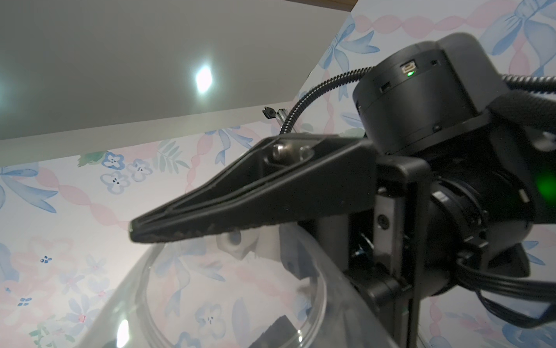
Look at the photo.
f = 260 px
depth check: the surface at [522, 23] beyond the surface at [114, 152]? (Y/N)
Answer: N
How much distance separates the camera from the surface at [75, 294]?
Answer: 17.4 in
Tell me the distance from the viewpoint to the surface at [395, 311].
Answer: 3.8 in
